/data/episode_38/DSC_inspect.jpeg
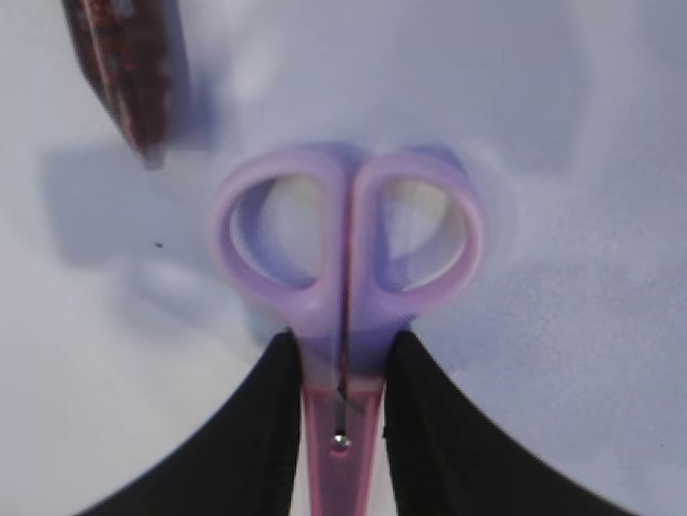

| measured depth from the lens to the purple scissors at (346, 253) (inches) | 4.1 |
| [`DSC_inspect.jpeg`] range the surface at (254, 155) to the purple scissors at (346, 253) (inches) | 1.0 |
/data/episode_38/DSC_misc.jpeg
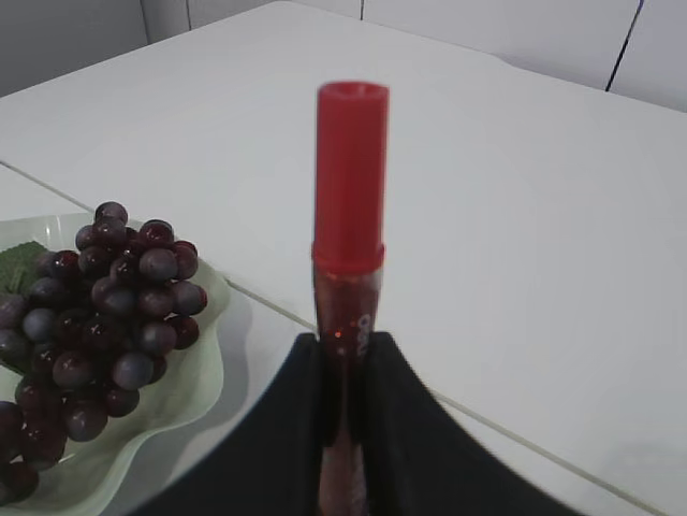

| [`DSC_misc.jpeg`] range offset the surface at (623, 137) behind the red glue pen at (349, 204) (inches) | 20.7 |
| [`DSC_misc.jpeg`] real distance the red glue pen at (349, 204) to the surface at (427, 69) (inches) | 27.8 |
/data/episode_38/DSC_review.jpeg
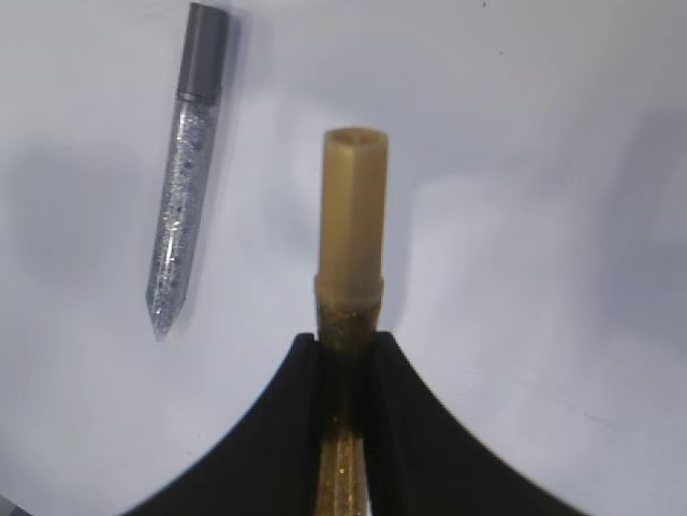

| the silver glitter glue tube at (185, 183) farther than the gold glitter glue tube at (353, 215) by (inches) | 4.1 |
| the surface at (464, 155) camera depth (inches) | 7.5 |
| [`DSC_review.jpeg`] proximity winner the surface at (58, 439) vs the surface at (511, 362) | surface at (511, 362) |
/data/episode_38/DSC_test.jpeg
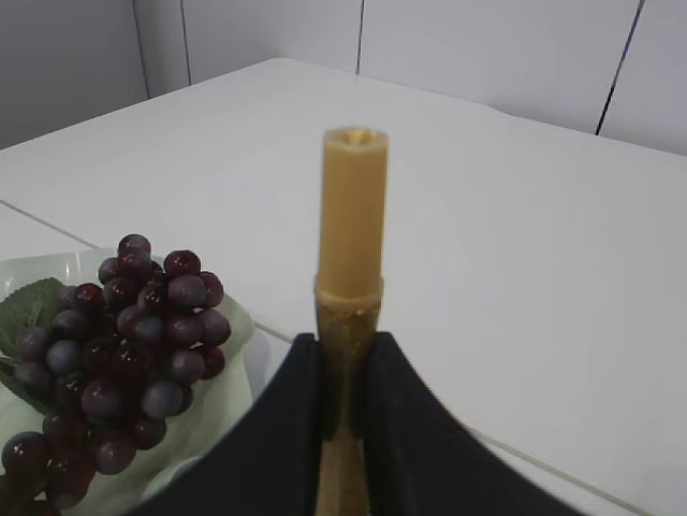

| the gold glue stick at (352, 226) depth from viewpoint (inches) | 3.7 |
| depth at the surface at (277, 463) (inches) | 2.8 |
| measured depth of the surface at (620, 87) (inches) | 29.1 |
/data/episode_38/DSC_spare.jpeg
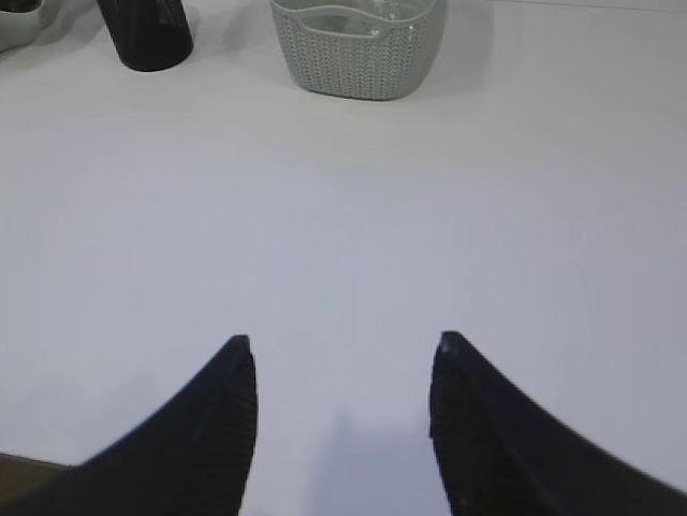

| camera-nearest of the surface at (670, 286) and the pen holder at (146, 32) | surface at (670, 286) |
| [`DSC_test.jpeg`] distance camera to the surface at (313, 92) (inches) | 33.0 |
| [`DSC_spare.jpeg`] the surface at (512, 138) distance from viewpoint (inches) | 18.9 |
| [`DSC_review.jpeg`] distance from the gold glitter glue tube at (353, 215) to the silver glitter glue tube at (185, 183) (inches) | 4.8 |
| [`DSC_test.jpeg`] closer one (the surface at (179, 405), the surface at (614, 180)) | surface at (179, 405) |
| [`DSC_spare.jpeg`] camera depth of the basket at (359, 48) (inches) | 18.3 |
